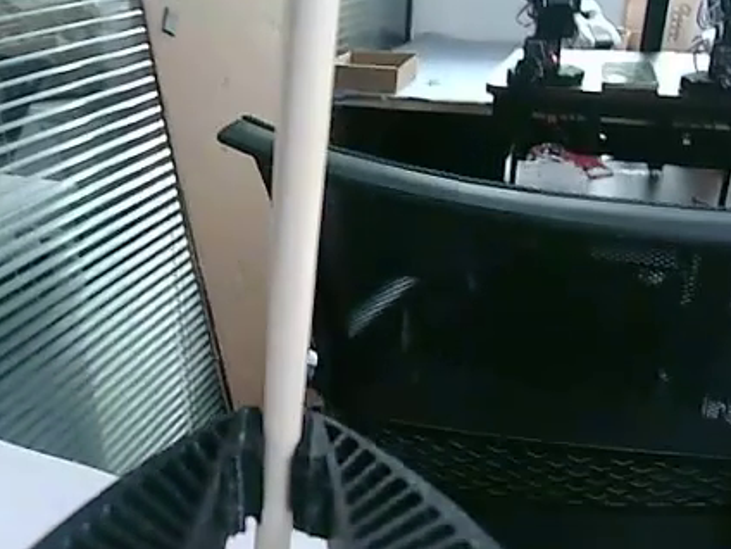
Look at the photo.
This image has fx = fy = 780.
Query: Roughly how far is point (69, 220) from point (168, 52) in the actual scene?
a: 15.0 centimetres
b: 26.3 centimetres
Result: b
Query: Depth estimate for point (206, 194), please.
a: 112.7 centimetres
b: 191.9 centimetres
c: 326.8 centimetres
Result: a
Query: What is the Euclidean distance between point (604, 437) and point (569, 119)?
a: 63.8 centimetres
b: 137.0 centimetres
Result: a
